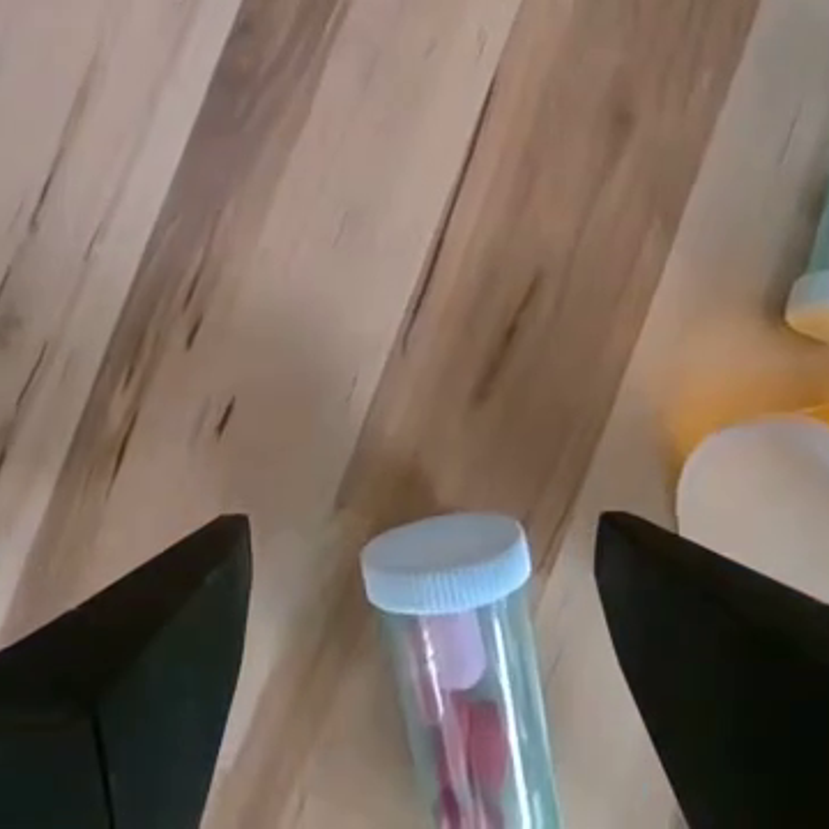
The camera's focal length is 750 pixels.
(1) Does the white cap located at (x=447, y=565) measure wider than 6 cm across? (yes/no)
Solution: No
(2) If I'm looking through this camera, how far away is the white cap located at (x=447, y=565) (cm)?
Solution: 11.2 cm
